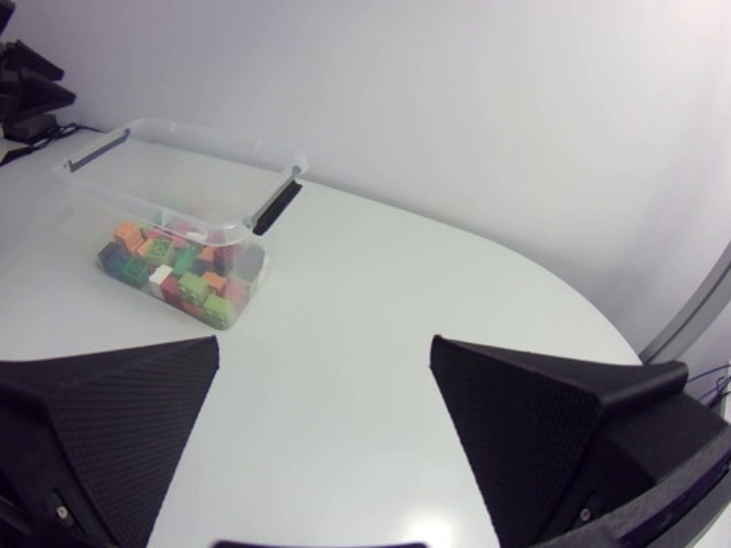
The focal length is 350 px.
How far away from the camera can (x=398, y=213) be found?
0.674 metres

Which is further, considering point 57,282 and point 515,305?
point 515,305

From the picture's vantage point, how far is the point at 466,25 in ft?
1.467

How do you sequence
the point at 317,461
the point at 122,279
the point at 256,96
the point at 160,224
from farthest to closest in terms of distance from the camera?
the point at 256,96, the point at 122,279, the point at 317,461, the point at 160,224

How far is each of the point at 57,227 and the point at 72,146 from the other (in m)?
0.393

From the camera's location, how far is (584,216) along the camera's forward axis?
0.617 metres

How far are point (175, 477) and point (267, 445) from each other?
0.330 ft

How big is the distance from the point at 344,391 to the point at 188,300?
21.1cm

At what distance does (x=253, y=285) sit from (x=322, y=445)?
213mm

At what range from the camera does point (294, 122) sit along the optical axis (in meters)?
0.630

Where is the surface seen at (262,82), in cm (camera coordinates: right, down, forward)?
(-19.5, -37.6, 58.4)

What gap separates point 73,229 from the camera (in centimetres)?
43.7

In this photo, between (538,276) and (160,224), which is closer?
(160,224)

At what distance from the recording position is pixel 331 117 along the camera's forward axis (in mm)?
612

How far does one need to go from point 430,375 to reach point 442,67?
488 mm

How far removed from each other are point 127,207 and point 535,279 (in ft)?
2.189

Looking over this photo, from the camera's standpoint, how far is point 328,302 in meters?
0.468

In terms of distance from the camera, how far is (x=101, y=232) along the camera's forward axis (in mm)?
325

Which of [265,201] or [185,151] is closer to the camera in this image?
[265,201]

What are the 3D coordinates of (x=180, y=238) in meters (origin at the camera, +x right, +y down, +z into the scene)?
(-0.170, -0.032, 0.287)

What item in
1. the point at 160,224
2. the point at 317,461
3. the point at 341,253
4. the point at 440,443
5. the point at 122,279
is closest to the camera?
the point at 160,224

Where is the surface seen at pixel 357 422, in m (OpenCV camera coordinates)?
(-0.006, 0.161, 0.353)

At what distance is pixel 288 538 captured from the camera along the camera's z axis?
0.245m
